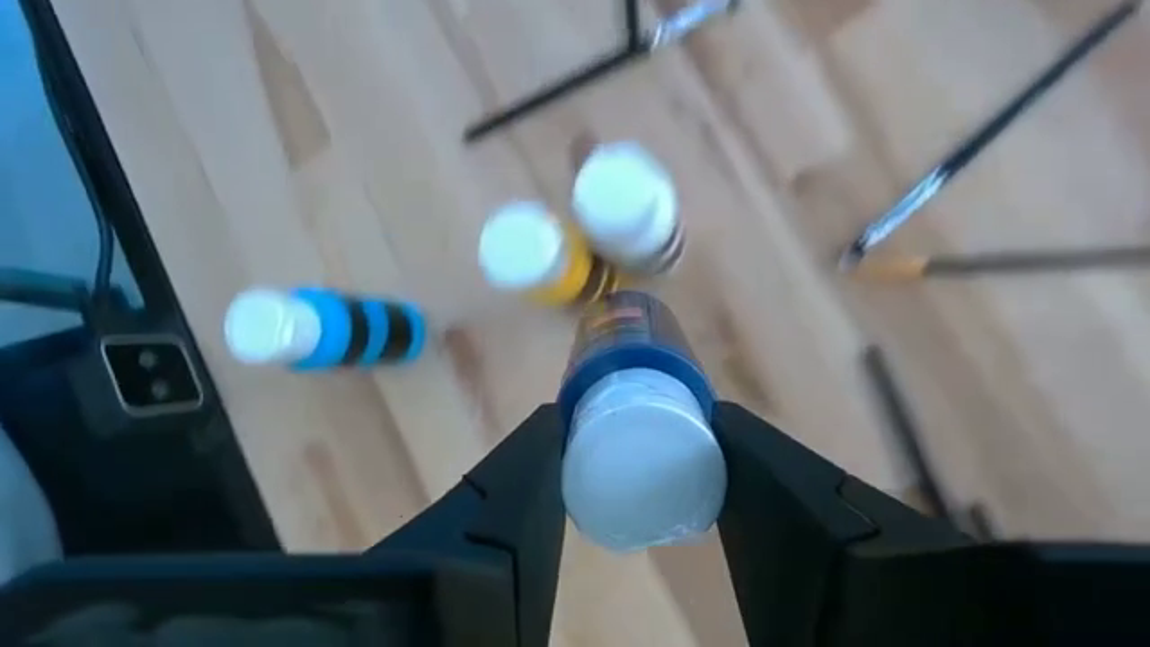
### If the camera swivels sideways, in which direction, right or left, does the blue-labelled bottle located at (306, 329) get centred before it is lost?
left

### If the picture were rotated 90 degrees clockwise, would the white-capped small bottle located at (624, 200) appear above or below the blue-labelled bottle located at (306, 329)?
below

